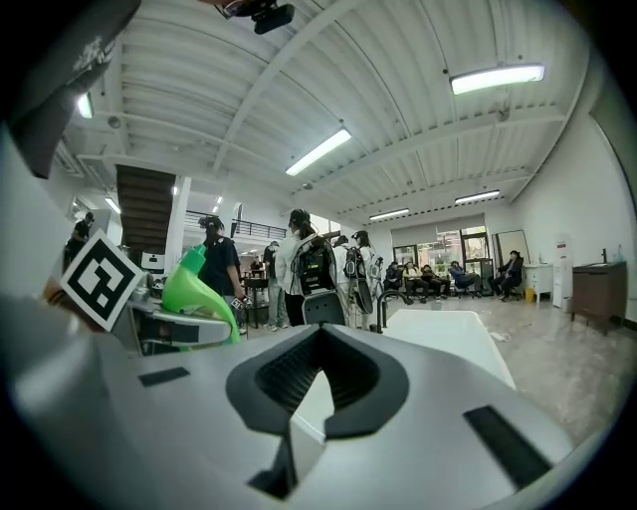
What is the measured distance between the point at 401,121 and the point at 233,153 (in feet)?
8.740

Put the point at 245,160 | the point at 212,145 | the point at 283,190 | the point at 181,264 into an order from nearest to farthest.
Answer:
the point at 181,264 → the point at 212,145 → the point at 245,160 → the point at 283,190

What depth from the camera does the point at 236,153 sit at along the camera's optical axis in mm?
2129

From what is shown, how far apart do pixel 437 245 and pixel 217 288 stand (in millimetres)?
5501

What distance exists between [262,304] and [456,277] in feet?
17.257

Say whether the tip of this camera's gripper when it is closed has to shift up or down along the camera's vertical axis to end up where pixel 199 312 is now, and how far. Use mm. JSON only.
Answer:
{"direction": "down", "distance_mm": 25}

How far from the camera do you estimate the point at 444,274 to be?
3.946 m

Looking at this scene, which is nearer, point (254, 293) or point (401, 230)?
point (254, 293)

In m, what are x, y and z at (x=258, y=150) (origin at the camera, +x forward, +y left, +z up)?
(2.133, 1.022, 1.649)

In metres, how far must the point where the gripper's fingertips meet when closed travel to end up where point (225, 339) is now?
0.129

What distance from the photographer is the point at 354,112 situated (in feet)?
4.889

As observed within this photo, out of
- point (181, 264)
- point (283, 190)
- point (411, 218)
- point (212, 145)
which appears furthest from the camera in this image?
point (411, 218)

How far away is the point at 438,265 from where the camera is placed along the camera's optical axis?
405.9 cm

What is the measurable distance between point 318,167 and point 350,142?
0.819m

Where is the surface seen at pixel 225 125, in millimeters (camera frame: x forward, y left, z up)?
(1514, 1306, 1732)

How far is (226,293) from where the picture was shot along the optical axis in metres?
1.167

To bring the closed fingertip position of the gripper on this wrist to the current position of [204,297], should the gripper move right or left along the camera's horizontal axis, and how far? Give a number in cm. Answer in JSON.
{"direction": "left", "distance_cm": 14.2}

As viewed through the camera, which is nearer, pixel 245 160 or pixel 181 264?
pixel 181 264

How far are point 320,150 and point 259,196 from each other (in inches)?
76.87

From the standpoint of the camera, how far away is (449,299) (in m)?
3.451

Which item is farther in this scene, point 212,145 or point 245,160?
point 245,160

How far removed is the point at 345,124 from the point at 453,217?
14.214 feet

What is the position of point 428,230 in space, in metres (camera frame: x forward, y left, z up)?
(4.156, -3.442, 0.623)

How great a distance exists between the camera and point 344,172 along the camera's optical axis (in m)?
2.618

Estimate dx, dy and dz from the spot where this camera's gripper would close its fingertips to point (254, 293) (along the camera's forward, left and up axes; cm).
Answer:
(237.9, 115.3, -71.0)

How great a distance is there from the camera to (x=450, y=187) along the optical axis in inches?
109.51

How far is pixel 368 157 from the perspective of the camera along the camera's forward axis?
89.13 inches
